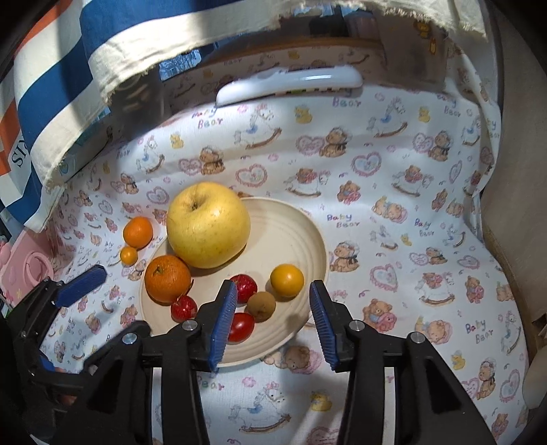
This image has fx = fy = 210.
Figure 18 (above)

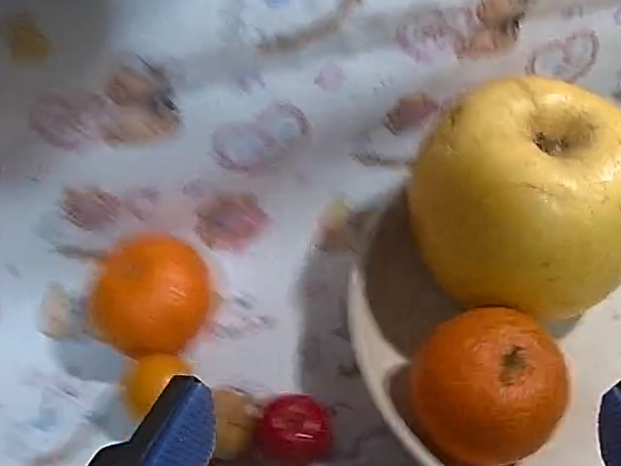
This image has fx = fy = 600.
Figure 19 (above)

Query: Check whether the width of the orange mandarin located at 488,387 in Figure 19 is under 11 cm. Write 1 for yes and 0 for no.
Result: 1
